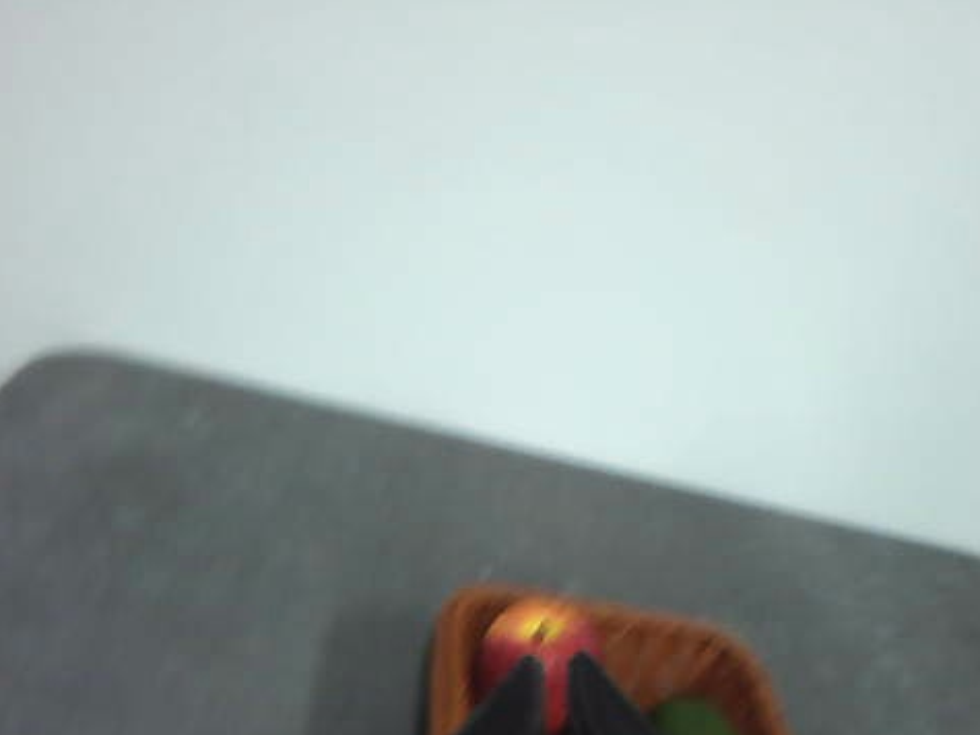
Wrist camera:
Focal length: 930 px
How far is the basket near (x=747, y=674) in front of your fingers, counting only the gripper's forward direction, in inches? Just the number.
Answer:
14.2
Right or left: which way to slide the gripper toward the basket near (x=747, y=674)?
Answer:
right
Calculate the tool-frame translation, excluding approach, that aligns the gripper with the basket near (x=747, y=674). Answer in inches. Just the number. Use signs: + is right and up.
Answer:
(4.3, -9.4)
